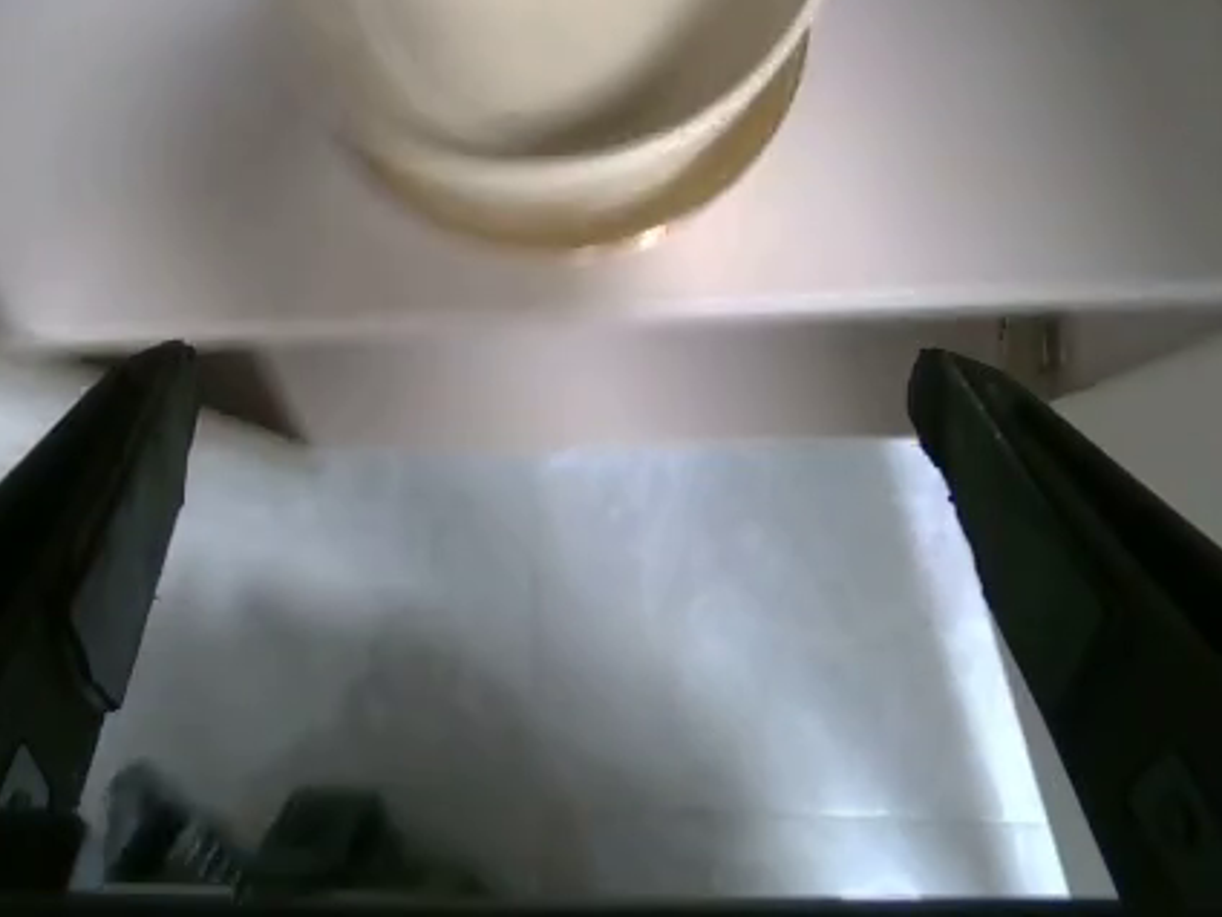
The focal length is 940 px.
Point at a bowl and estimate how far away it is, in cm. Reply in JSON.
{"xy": [557, 21], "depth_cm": 25.3}
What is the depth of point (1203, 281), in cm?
26.5
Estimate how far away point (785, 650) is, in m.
0.64
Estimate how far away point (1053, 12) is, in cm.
26.4
